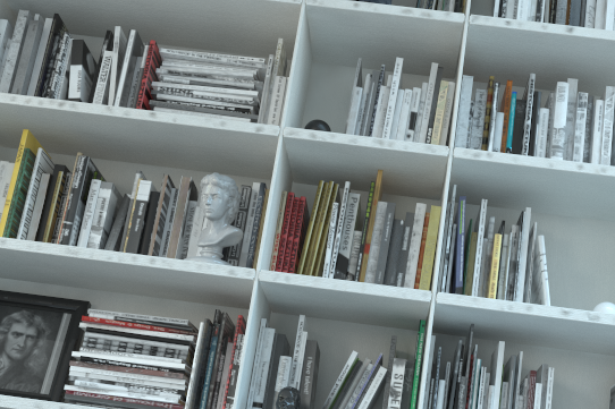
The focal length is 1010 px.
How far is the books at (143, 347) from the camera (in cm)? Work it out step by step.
Opposite edges: (83, 339), (192, 352)
Physical span ~ 27.5 cm
Span in the image = sqrt((192 - 83)**2 + (352 - 339)**2) = 110 px
Distance from the camera = focal length * physical span / span in the image = 1010 * 27.5 / 110 = 252.5 cm
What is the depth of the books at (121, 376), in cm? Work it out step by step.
Opposite edges: (69, 371), (187, 382)
Physical span ~ 29.5 cm
Span in the image = sqrt((187 - 69)**2 + (382 - 371)**2) = 119 px
Distance from the camera = focal length * physical span / span in the image = 1010 * 29.5 / 119 = 250.4 cm
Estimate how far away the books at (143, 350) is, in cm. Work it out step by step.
Opposite edges: (83, 340), (192, 354)
Physical span ~ 27.4 cm
Span in the image = sqrt((192 - 83)**2 + (354 - 340)**2) = 110 px
Distance from the camera = focal length * physical span / span in the image = 1010 * 27.4 / 110 = 251.6 cm
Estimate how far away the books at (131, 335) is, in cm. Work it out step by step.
Opposite edges: (80, 328), (196, 338)
Physical span ~ 29.2 cm
Span in the image = sqrt((196 - 80)**2 + (338 - 328)**2) = 116 px
Distance from the camera = focal length * physical span / span in the image = 1010 * 29.2 / 116 = 254.2 cm
